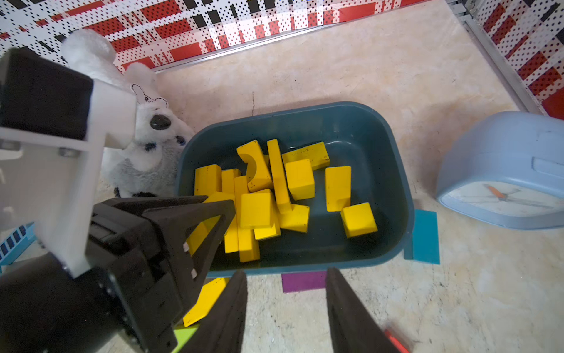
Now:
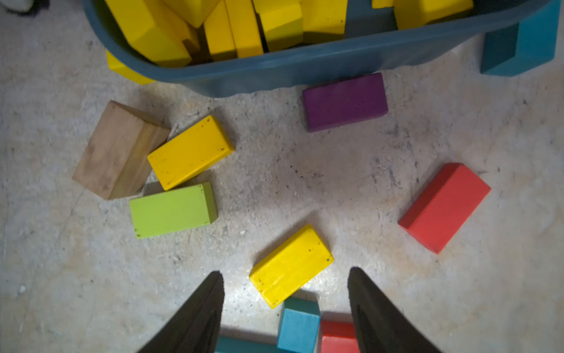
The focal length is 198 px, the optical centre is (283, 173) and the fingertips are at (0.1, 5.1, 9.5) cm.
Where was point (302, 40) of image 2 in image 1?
[279, 235]
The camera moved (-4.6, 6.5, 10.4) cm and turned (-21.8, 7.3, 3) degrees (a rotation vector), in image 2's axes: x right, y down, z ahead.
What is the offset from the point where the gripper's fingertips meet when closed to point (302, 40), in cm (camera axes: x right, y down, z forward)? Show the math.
In image 1: (279, 235)
Lens distortion: small, but non-square pixels can throw off triangulation
Estimated depth ~ 14.1 cm
Right of the camera ~ 1.3 cm
Down from the camera ~ -8.9 cm
Offset = (right, down, depth) - fingertips = (1.3, -8.9, 14.1) - (0.1, 5.1, 9.5) = (1.2, -14.0, 4.6) cm
Between the fingers? no
